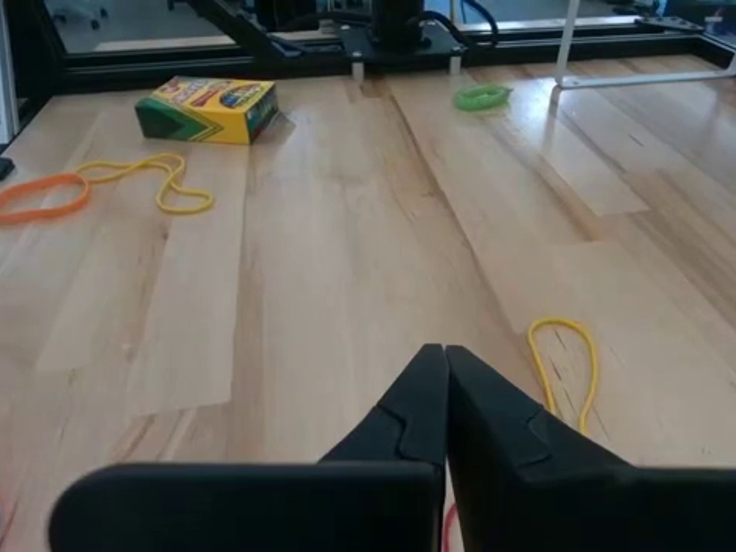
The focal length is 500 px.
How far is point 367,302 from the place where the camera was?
0.268 metres

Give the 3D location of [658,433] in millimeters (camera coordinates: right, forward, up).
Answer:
(122, 198, -66)

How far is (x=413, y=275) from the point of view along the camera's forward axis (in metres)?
0.284

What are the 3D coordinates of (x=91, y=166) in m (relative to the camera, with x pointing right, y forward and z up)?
(-0.214, 0.400, 0.085)

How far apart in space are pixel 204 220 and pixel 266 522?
1.057ft

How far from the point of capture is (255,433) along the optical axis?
21.1 cm

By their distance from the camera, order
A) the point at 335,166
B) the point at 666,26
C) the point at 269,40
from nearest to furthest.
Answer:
1. the point at 335,166
2. the point at 269,40
3. the point at 666,26

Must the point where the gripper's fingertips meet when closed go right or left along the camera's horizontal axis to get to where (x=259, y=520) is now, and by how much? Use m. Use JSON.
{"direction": "left", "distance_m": 0.026}

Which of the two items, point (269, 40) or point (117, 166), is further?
point (269, 40)

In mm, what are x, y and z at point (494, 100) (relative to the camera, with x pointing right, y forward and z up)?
(122, 467, 168)

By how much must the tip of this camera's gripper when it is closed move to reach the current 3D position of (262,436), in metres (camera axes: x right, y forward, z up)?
(-0.062, 0.101, -0.048)

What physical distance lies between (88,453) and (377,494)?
0.708 feet

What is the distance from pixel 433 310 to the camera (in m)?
0.262

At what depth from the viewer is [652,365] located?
226mm

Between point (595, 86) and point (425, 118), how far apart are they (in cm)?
20.3

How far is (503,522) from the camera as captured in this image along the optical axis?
6.1cm

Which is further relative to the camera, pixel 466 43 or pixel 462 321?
pixel 466 43

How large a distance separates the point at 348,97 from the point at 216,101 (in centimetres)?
13.2

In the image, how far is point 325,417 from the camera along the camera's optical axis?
0.215 meters

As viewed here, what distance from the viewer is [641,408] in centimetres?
20.8

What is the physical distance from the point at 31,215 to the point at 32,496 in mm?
219

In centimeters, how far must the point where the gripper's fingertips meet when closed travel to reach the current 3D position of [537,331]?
15.4

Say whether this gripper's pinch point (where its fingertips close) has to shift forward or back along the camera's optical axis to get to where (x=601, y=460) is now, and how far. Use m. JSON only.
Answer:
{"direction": "back", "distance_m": 0.052}

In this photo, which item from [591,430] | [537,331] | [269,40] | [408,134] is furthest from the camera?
[269,40]

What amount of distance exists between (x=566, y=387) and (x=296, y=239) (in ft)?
0.591

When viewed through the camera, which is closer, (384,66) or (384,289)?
(384,289)

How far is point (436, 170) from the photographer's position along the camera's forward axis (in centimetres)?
37.5
